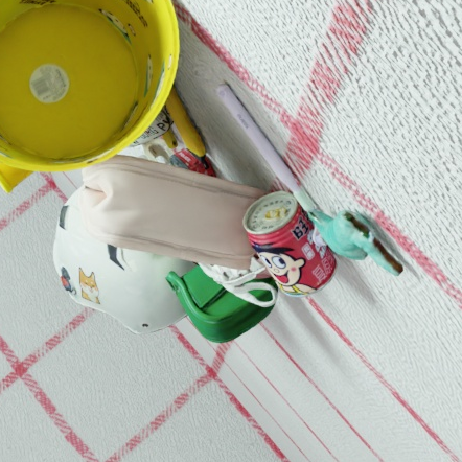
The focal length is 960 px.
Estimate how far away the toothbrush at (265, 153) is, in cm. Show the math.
Opposite edges: (218, 85), (317, 221)
Physical size across the view ≈ 16.2 cm
Apparent size = √((317 − 218)² + (221 − 85)²) = 168 px
Distance from the camera = focal length × physical size ÷ apparent size = 960 × 16.2 ÷ 168 = 92.6 cm
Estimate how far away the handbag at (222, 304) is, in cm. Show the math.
Opposite edges: (166, 276), (278, 294)
Physical size across the view ≈ 15.2 cm
Apparent size = √((278 − 166)² + (294 − 276)²) = 113 px
Distance from the camera = focal length × physical size ÷ apparent size = 960 × 15.2 ÷ 113 = 129.1 cm
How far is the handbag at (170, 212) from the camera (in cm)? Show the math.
Opposite edges: (75, 193), (244, 227)
Physical size across the view ≈ 19.3 cm
Apparent size = √((244 − 75)² + (227 − 193)²) = 172 px
Distance from the camera = focal length × physical size ÷ apparent size = 960 × 19.3 ÷ 172 = 107.7 cm
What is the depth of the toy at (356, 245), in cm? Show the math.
Opposite edges: (309, 213), (403, 271)
Physical size across the view ≈ 9.9 cm
Apparent size = √((403 − 309)² + (271 − 213)²) = 110 px
Distance from the camera = focal length × physical size ÷ apparent size = 960 × 9.9 ÷ 110 = 86.4 cm
